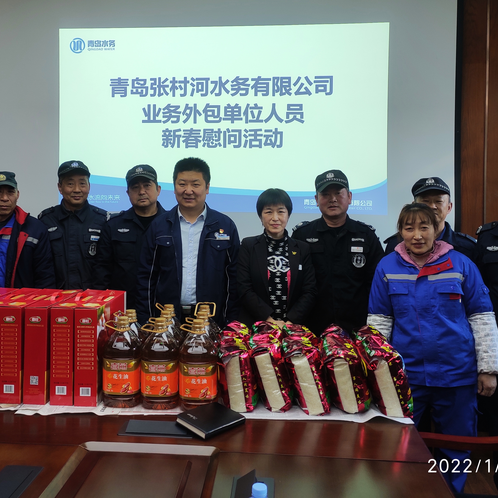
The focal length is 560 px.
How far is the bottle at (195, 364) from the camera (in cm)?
222.2
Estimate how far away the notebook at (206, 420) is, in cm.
204.0
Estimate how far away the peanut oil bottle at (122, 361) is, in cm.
225.2
